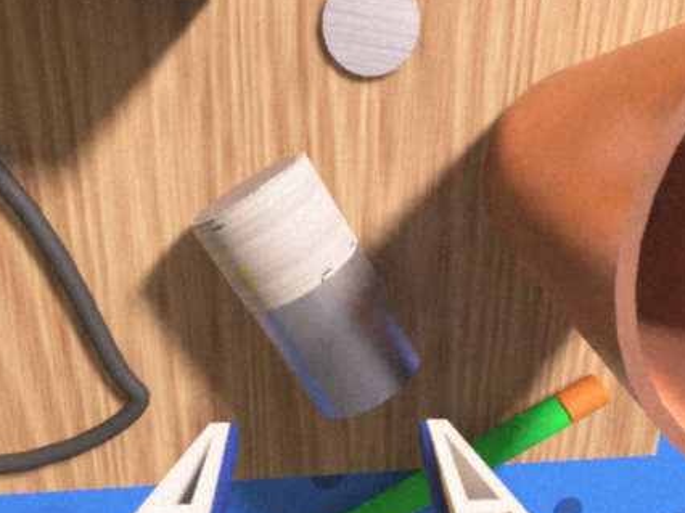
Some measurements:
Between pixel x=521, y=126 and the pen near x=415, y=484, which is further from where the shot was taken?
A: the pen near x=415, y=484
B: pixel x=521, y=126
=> A
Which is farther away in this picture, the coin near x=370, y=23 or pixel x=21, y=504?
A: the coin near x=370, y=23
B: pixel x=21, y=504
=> B
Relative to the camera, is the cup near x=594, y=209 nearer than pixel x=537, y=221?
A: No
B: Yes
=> B
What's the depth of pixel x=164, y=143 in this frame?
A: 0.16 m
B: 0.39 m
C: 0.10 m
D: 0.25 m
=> A
